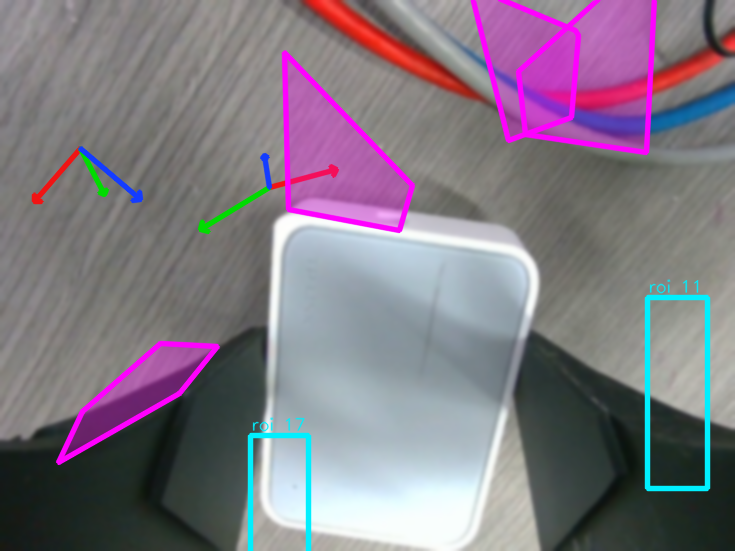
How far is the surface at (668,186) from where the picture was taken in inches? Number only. 6.7
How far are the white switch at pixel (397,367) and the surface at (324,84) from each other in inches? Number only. 3.2
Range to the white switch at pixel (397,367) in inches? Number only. 5.4
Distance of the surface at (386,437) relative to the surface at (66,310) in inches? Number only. 3.9
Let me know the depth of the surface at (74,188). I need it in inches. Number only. 5.3
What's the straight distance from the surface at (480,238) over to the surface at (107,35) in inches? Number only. 4.1
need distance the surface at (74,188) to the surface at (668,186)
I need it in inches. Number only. 7.4
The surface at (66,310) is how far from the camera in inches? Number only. 5.7
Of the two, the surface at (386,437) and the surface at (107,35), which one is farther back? surface at (386,437)
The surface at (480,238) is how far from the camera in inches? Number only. 5.0
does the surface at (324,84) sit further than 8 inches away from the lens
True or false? false
